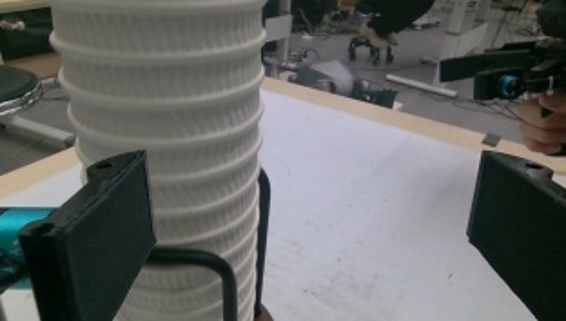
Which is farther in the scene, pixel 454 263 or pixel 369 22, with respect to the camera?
pixel 369 22

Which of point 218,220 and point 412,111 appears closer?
point 218,220

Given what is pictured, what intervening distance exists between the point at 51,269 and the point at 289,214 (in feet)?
1.08

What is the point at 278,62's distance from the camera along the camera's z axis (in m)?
2.84

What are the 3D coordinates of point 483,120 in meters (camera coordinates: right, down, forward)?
(1.174, -0.234, 2.327)

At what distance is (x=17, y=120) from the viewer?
1.79 metres

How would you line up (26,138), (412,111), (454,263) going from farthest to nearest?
(412,111) → (26,138) → (454,263)

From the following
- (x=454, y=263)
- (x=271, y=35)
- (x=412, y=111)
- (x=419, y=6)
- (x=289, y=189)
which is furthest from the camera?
(x=419, y=6)

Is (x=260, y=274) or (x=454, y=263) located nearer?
(x=260, y=274)

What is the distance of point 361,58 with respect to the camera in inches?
130.29

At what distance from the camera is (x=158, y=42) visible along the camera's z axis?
119 millimetres

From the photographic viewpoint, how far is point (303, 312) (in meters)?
0.29

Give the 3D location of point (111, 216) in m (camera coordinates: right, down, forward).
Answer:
(-0.034, 0.011, 0.078)

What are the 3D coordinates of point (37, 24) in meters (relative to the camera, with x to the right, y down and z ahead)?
(-1.479, -0.818, 2.334)

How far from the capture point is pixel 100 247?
73 mm

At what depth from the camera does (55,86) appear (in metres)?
2.38

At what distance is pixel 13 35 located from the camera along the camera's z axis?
223.6cm

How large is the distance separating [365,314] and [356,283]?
2.9cm

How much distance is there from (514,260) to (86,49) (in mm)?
130

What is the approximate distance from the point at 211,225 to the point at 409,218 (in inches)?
11.25

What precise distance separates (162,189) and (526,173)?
0.11 meters

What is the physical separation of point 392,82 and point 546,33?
256.0cm

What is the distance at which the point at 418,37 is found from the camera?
4036 mm
